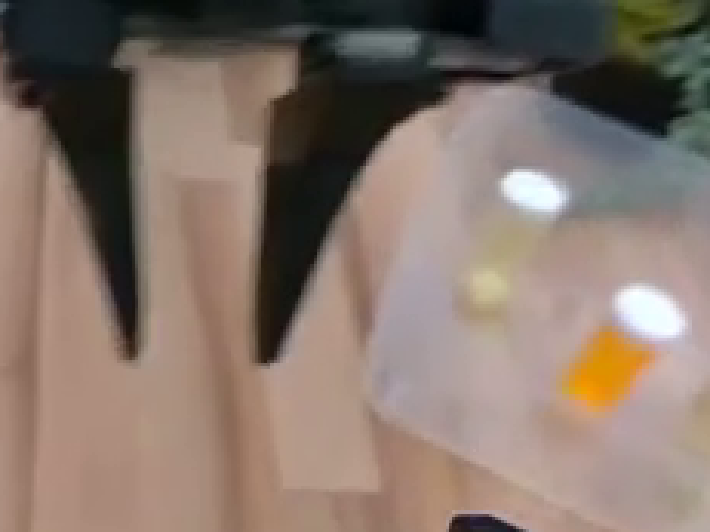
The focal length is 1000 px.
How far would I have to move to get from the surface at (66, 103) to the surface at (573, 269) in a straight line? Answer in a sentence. My estimate is 34.0 cm.
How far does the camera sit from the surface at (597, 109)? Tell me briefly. Depth: 57.4 cm.
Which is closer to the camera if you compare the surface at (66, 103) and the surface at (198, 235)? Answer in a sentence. That's the surface at (66, 103).
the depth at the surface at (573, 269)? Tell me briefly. 51.6 cm or so.
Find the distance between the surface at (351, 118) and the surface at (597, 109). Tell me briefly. Around 35.5 cm, point to point.
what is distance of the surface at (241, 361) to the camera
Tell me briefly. Roughly 41.2 cm.
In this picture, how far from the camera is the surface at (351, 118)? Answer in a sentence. That's 24.4 cm.
